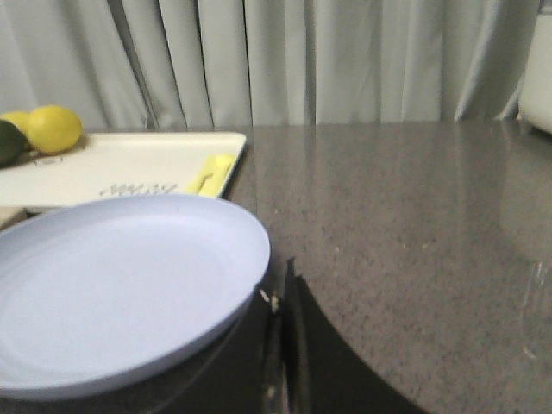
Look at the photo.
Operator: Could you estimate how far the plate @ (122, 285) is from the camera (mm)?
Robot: approx. 327 millimeters
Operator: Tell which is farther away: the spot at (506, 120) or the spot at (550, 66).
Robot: the spot at (506, 120)
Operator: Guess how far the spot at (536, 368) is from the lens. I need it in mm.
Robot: approx. 237 millimeters
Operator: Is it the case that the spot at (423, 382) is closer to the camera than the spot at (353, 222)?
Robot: yes
